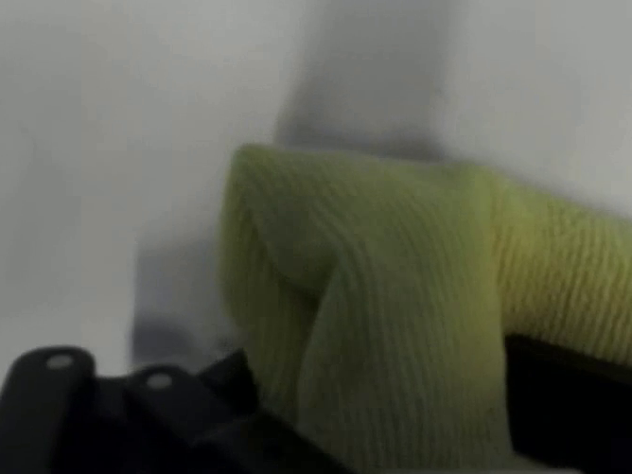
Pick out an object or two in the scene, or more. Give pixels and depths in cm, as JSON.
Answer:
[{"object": "yellow-green cloth", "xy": [405, 323], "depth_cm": 11.3}]

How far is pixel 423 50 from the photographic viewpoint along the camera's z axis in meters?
0.140

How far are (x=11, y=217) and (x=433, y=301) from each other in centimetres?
9.5

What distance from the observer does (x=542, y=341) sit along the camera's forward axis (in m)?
0.138

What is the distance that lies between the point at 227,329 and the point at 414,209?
5.6 cm

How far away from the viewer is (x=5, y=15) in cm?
14.1

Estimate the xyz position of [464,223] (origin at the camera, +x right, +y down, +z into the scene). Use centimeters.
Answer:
(2.5, -0.2, 12.1)

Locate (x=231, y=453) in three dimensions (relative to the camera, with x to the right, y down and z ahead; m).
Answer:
(-0.012, 0.030, 0.097)

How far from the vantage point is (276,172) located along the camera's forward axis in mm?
126

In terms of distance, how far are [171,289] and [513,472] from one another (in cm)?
8.1

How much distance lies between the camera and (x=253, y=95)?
0.143 metres

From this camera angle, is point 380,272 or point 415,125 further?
point 415,125

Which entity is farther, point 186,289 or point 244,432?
point 186,289

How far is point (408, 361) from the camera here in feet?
0.365

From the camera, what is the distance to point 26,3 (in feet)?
0.461

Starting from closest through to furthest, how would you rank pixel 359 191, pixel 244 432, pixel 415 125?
1. pixel 244 432
2. pixel 359 191
3. pixel 415 125

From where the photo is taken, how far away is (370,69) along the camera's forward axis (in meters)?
0.141

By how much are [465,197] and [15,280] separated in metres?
0.101
